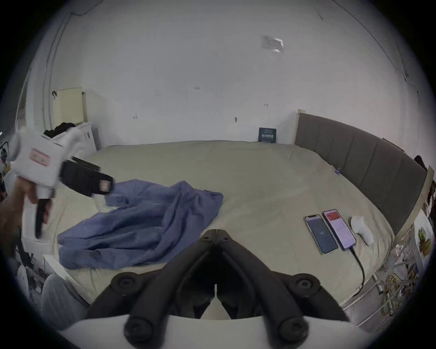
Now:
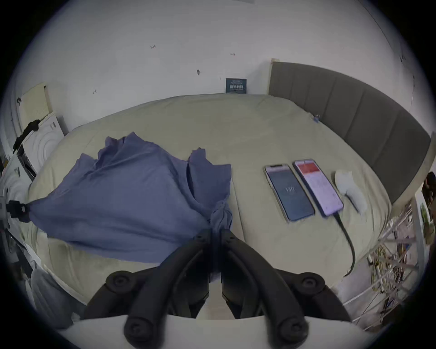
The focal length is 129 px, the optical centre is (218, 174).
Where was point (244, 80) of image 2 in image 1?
[274, 130]
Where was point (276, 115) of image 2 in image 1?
[307, 170]
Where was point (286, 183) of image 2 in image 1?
[319, 228]
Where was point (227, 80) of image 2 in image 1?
[260, 129]
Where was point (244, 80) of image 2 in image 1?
[274, 129]
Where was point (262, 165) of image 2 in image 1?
[303, 216]
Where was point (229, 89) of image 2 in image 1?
[261, 137]
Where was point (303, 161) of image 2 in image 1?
[330, 211]
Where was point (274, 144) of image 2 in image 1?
[309, 198]
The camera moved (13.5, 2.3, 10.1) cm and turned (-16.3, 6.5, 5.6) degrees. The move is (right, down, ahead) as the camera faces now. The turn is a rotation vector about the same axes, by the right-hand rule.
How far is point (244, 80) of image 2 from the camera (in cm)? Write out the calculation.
Same point in image 1: (274, 129)
Lens distortion: too large to triangulate
Estimated depth ≈ 88.6 cm
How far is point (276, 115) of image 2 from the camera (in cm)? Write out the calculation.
Same point in image 1: (307, 170)
Lens distortion: too large to triangulate
Estimated depth ≈ 48.3 cm
